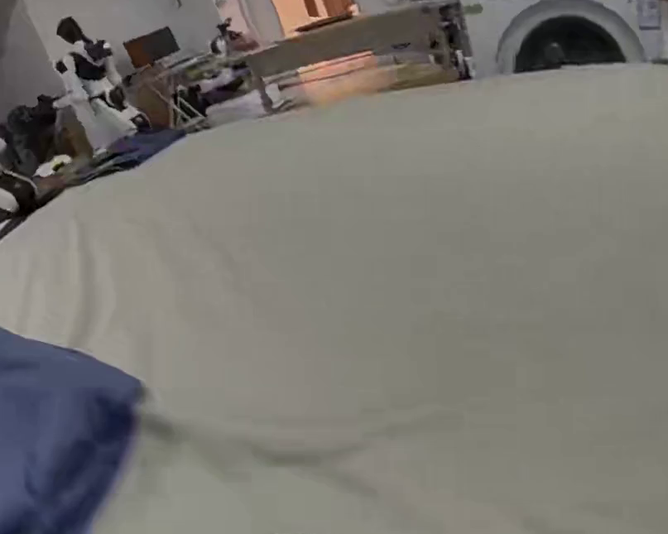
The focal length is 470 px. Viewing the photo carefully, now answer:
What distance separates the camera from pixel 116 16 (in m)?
4.798

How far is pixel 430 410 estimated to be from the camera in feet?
0.795

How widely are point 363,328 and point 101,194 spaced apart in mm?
840

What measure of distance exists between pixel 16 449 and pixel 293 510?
181 mm

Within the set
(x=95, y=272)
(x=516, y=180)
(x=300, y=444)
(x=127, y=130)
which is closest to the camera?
(x=300, y=444)

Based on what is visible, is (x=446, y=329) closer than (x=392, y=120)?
Yes

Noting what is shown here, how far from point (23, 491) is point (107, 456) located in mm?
61

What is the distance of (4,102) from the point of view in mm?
4516

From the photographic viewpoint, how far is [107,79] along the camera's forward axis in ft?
11.450

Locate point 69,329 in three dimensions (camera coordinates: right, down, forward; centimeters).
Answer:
(-27.8, 6.0, 44.0)

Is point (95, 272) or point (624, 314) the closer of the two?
point (624, 314)

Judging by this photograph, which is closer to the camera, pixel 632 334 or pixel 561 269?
pixel 632 334

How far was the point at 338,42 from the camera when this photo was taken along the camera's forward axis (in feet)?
4.899

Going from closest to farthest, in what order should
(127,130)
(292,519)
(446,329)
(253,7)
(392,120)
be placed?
1. (292,519)
2. (446,329)
3. (392,120)
4. (127,130)
5. (253,7)

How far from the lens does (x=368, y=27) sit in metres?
1.424

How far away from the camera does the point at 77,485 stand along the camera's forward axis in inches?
9.36

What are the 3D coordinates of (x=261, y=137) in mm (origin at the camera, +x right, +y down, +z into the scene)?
(-142, -265, 929)

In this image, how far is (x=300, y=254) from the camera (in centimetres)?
43.6

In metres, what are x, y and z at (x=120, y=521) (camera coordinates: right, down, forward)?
(-0.122, 0.143, 0.222)

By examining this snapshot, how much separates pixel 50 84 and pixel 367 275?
5.362 meters

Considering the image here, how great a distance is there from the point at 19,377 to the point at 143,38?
18.774ft

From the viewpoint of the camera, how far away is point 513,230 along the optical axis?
14.78 inches

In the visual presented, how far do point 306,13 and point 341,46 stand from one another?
5.251 m
